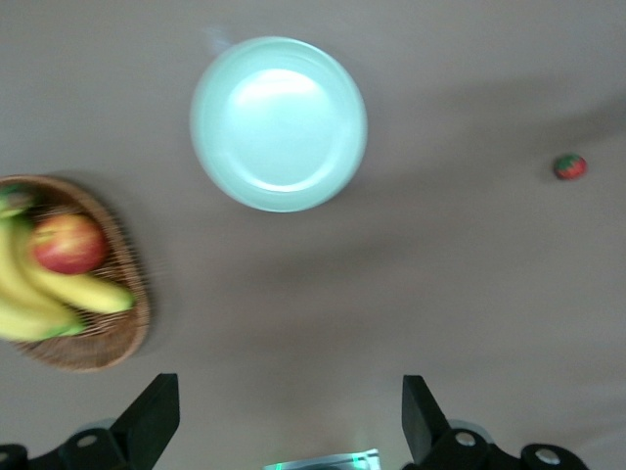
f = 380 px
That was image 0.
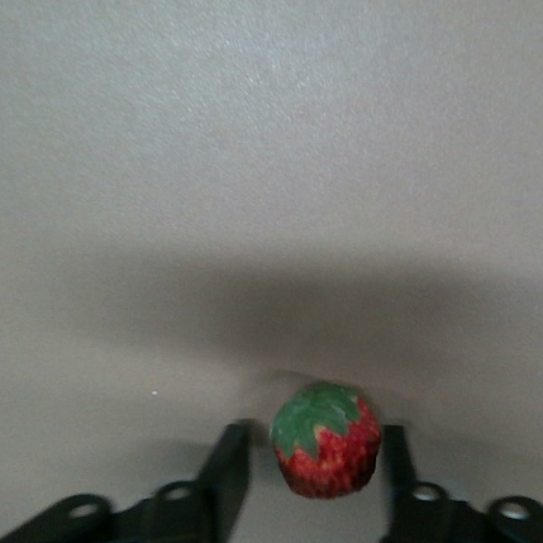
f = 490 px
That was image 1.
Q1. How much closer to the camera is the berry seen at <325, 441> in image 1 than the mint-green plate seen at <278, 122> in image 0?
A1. 33.1 cm.

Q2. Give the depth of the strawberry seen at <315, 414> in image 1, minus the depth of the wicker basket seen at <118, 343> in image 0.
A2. -40.3 cm.

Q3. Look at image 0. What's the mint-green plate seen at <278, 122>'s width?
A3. Around 20.9 cm.

